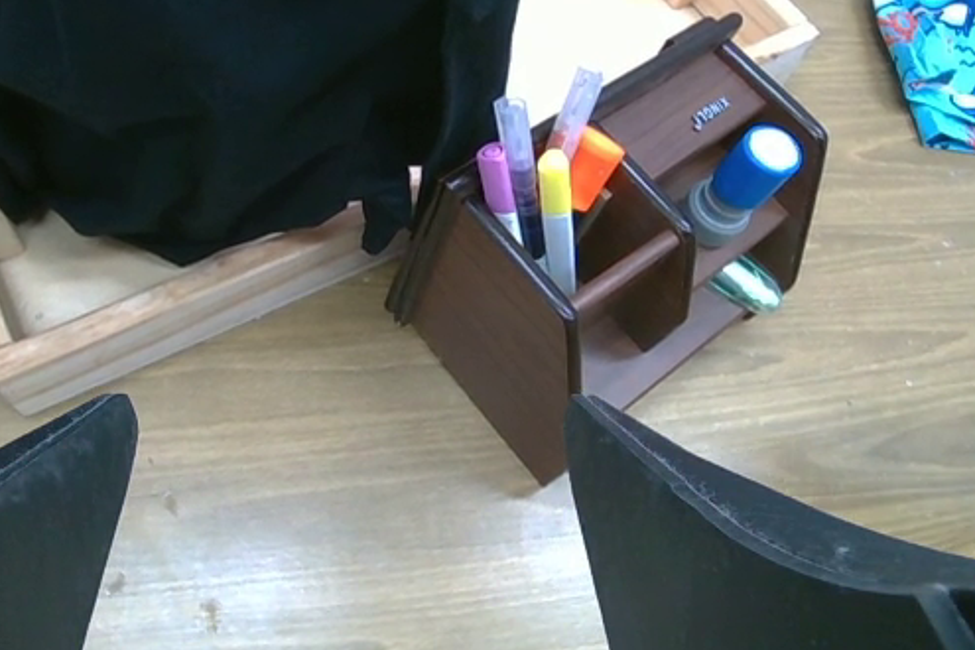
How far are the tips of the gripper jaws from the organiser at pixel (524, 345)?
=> 222 mm.
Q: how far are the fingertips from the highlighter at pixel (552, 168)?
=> 204 mm.
